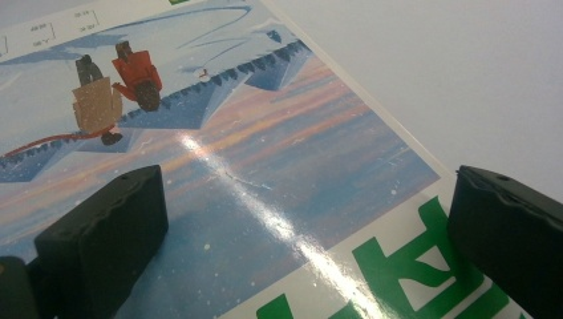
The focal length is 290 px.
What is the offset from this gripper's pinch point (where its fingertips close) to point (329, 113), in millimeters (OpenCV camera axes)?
(12, -26, 10)

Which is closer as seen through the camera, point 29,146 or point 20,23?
point 29,146

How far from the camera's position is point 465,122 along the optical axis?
13.9 cm

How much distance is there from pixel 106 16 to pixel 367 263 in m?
0.182

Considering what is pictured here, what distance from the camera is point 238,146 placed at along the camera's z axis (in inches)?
4.43

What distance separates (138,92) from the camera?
12.9 centimetres

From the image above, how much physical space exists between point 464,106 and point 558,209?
99 millimetres

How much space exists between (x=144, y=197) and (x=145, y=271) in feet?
0.097

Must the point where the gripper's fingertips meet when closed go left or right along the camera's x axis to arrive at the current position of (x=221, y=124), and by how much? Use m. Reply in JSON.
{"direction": "left", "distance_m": 0.033}

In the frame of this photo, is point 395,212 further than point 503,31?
No

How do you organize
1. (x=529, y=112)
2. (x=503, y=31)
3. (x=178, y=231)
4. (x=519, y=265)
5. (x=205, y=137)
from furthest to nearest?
(x=503, y=31) → (x=529, y=112) → (x=205, y=137) → (x=178, y=231) → (x=519, y=265)

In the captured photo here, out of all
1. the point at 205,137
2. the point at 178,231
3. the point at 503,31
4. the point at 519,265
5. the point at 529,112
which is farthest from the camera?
the point at 503,31

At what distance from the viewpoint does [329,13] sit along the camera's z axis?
0.632ft

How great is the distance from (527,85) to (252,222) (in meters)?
0.165

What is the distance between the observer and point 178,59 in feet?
0.462

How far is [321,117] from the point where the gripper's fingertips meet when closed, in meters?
0.027

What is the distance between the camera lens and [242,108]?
0.124 metres

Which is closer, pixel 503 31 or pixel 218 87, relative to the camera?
pixel 218 87

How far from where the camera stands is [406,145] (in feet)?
0.372

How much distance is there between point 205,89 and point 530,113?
15.9cm

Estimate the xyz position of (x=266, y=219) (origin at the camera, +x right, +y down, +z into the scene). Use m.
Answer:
(-0.005, 0.020, 0.097)

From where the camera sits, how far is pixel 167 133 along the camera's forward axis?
0.116m

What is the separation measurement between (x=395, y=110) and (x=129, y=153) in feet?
0.400

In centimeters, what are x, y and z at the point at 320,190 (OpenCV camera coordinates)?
(1.4, 1.1, 10.2)

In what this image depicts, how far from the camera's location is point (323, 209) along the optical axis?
3.88 inches

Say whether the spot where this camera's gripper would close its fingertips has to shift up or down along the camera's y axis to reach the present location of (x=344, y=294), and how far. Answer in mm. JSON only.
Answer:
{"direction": "down", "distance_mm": 33}

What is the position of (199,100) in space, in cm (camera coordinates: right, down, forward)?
(-3.5, -2.6, 12.6)
